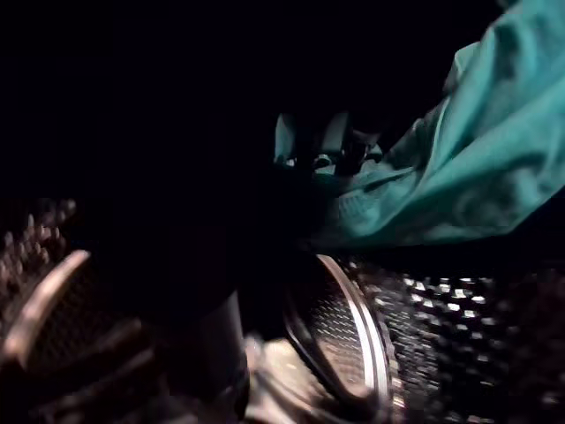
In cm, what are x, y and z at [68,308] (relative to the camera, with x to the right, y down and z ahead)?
(-8.0, 3.3, 10.3)

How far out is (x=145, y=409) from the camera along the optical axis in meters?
0.072

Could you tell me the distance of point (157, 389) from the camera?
7.4 centimetres

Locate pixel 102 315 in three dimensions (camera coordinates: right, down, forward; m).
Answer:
(-0.062, 0.033, 0.095)

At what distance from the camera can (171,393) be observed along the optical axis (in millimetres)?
71

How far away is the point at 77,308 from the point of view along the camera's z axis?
0.334 feet

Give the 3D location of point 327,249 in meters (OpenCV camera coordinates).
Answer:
(0.023, 0.011, 0.115)

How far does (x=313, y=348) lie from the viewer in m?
0.097

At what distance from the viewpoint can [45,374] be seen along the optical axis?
0.089 metres

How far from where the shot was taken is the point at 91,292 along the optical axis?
103 mm

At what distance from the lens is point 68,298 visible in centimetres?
10.4

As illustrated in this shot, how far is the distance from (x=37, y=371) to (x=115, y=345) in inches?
1.27

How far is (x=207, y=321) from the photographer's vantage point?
0.062m

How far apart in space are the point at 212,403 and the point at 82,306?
6.6 centimetres

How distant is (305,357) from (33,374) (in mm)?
94
